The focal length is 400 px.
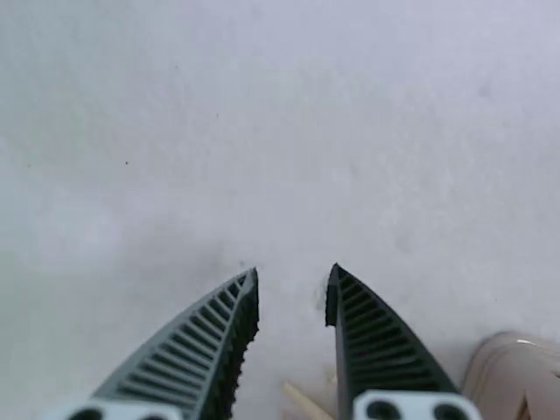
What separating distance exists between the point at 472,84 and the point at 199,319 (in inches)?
5.74

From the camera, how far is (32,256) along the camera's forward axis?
165mm

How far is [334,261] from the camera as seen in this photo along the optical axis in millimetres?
177

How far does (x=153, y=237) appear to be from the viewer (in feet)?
0.55

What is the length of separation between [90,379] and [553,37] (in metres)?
0.25

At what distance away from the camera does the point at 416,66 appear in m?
0.17

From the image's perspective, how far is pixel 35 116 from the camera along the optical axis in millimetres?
155

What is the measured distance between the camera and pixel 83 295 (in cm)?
16.9

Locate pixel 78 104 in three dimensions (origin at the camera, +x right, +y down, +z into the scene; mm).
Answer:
(-75, -40, 156)

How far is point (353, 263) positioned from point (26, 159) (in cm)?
14.2

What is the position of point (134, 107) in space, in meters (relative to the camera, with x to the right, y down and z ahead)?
(-0.054, -0.039, 0.158)

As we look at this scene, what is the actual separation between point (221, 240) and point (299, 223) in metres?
0.03

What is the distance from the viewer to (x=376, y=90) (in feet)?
0.54

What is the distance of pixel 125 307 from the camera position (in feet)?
0.56

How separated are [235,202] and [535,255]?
0.14 meters

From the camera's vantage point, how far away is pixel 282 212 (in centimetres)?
17.1

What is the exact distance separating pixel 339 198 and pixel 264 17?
0.258 ft

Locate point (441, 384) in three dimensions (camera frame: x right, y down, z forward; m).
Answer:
(0.036, 0.038, 0.085)
